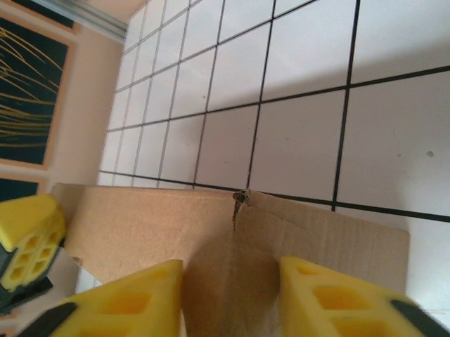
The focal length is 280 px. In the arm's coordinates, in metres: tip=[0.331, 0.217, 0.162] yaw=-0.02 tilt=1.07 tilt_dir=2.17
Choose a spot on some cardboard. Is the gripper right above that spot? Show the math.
Cardboard: pixel (230, 240)
Going straight down, the gripper lands at: (230, 273)
Offset right in the image ≈ 0.008 m
Offset up in the image ≈ 0.010 m
Image right, in the arm's axes = (cos(yaw), sin(yaw)) = (cos(-0.02), sin(-0.02)) = (1.000, -0.020)
Image up, in the arm's axes = (-sin(yaw), cos(yaw)) = (0.020, 1.000)
Move = offset right × image right + offset up × image up = 0.008 × (1.000, -0.020) + 0.010 × (0.020, 1.000) = (0.008, 0.010) m
Goal = tip + move = (0.331, 0.217) + (0.008, 0.010) = (0.339, 0.227) m
Length of the move = √(0.008² + 0.010²) = 0.013 m
Lined up (within 0.02 m)? 0.013 < 0.02, so yes
